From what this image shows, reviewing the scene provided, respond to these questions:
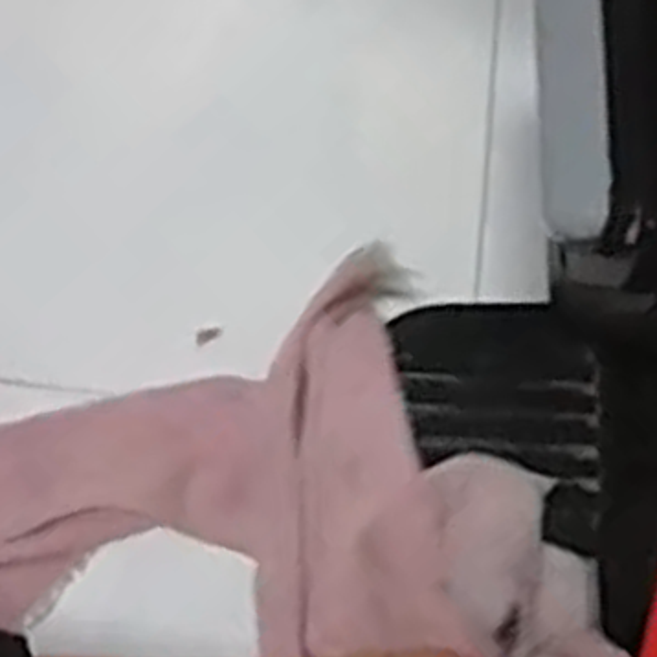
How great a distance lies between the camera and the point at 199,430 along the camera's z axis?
59.1 cm

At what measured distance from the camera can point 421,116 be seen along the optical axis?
0.731 metres

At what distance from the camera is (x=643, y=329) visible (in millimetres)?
531

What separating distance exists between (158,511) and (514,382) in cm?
16.5

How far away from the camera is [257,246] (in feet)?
2.425

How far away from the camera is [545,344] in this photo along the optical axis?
0.536 m

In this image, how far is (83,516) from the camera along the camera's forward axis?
1.901 feet

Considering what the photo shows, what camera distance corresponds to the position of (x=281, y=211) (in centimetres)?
73.9

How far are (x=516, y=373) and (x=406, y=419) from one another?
0.051 m

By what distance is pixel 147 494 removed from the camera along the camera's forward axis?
585 mm

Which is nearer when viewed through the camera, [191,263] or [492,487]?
[492,487]

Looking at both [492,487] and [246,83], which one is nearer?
[492,487]

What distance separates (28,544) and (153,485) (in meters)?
0.059

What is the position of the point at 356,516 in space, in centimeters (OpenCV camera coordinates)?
(1.0, 6.8, 49.1)

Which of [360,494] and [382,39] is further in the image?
[382,39]

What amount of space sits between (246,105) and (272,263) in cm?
8.8

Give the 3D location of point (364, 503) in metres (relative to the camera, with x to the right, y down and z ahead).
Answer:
(0.013, 0.063, 0.492)

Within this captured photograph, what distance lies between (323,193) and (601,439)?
0.872 feet

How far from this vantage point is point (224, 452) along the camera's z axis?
58.8 cm

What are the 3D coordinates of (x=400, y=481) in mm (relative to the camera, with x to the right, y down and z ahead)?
(26, 56, 496)

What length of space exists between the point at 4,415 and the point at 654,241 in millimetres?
309
